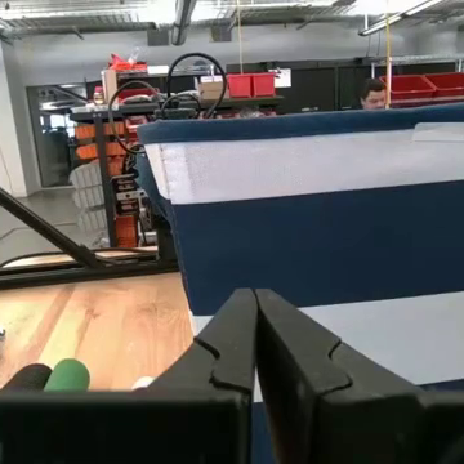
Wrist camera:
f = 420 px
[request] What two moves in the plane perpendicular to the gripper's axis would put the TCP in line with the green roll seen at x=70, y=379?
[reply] left: 14.5 centimetres, then down: 21.3 centimetres
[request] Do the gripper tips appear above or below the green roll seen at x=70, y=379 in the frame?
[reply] above
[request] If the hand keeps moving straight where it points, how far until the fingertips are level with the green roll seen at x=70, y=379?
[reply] 22.4 centimetres
